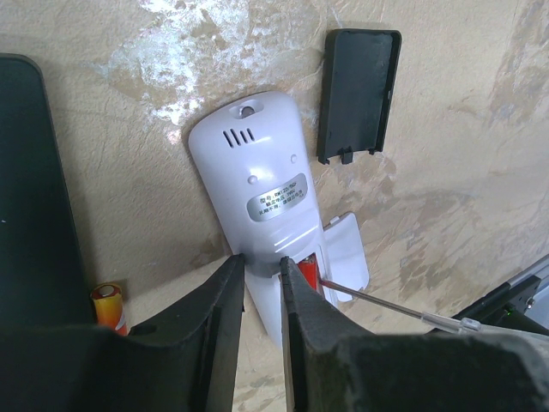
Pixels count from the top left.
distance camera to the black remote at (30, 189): 3.7 in.
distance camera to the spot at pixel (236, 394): 8.3 in.
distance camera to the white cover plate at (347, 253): 7.9 in.
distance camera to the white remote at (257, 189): 4.9 in.
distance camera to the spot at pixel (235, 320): 5.3 in.
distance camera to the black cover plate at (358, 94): 6.0 in.
